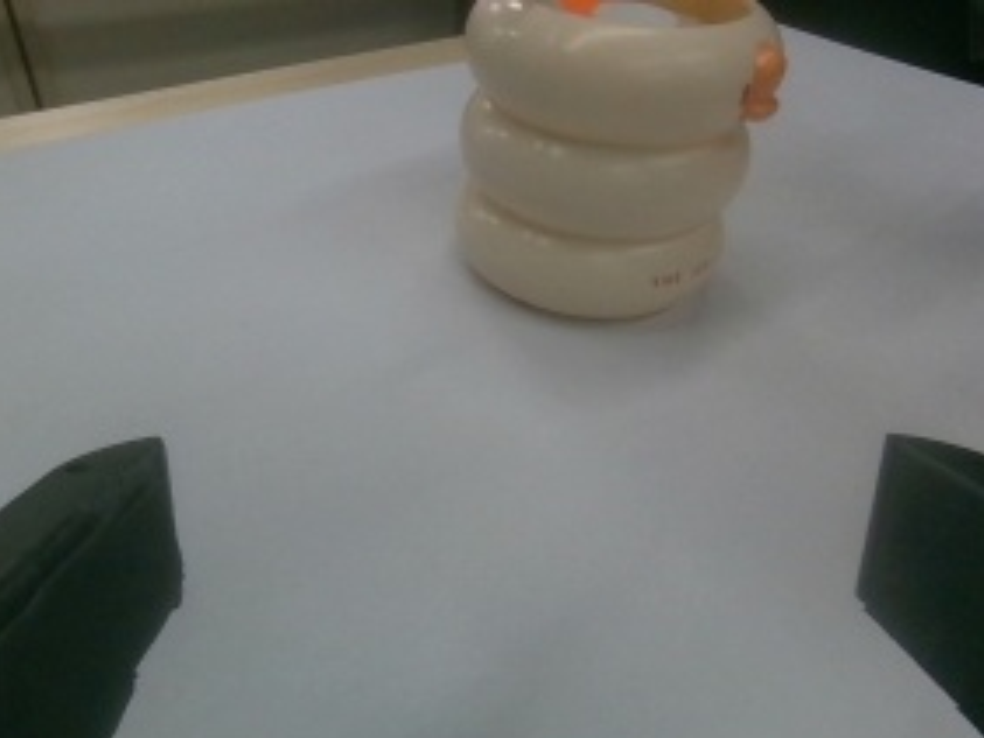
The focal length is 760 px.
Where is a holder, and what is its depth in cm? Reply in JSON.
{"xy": [604, 159], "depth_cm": 23.5}
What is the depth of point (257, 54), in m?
1.52
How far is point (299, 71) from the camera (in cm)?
51.9
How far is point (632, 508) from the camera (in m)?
0.21
